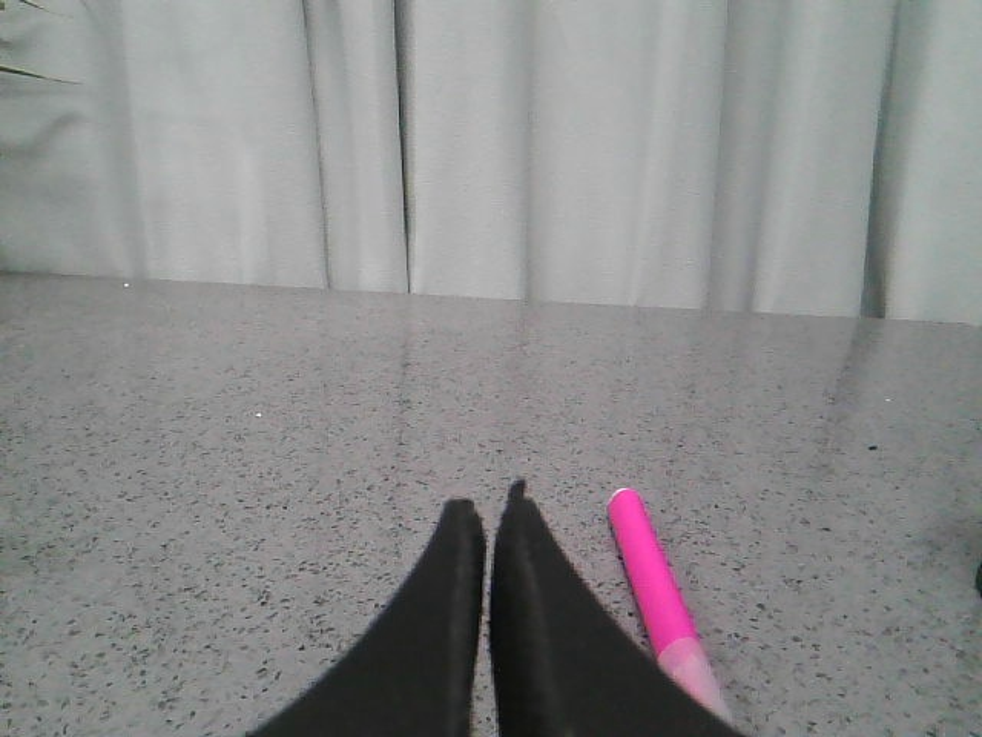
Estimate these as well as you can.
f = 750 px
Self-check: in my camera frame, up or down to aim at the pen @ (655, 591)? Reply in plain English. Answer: Down.
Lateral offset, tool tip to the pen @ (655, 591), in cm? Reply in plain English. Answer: 5.9 cm right, roughly.
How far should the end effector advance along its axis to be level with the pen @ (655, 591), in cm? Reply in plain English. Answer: 11.8 cm or so.
